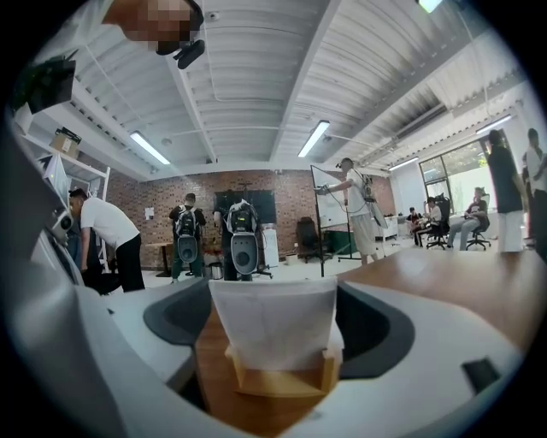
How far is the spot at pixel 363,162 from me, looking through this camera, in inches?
151.8 inches
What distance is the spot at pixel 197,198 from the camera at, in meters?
3.054 meters
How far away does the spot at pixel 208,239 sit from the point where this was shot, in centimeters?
265.8 centimeters
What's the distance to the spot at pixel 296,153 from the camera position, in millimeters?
3510 millimeters
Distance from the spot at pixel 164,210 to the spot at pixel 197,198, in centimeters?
100.5 centimeters
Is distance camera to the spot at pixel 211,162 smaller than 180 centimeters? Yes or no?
No
